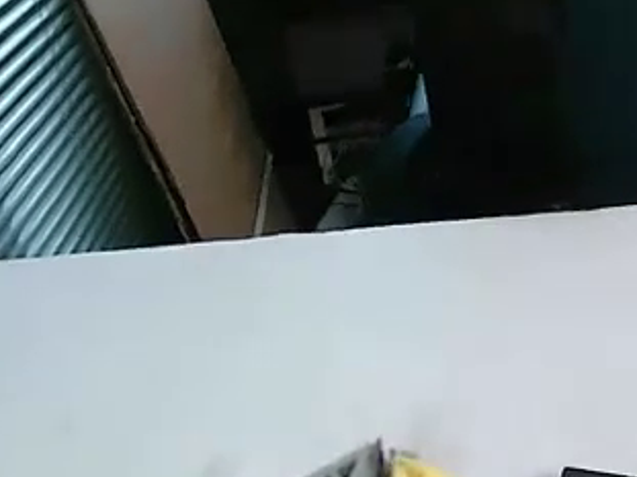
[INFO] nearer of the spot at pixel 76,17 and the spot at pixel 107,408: spot at pixel 107,408
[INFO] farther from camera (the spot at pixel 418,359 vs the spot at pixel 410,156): spot at pixel 410,156
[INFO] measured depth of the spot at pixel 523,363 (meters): 0.432
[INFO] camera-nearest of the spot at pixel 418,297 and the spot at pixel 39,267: spot at pixel 418,297
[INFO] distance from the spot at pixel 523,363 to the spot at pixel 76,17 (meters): 0.796
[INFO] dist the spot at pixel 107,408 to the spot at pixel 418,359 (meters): 0.156
